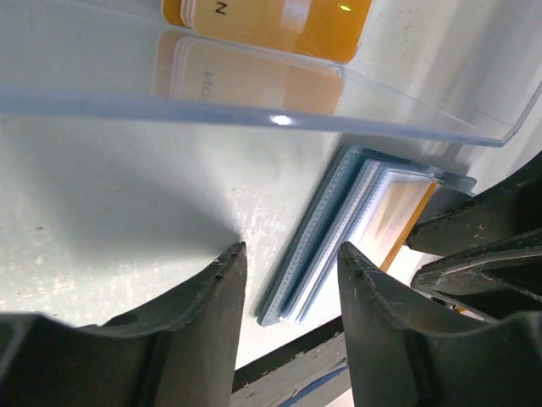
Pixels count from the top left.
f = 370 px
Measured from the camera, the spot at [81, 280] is 115 millimetres away.
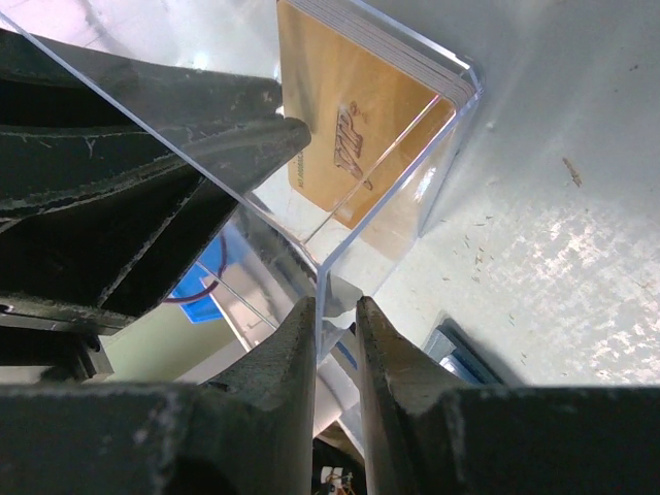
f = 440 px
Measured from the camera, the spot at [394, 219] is 134 millimetres away.
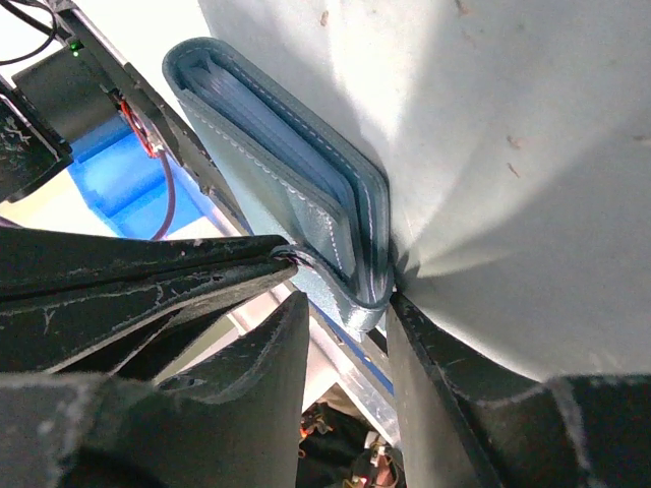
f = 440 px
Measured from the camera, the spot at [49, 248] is 105 millimetres away.
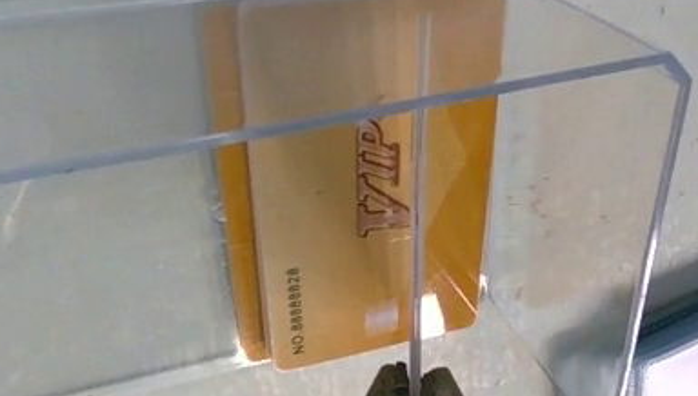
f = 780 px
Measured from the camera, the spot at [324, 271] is 175 millimetres away.
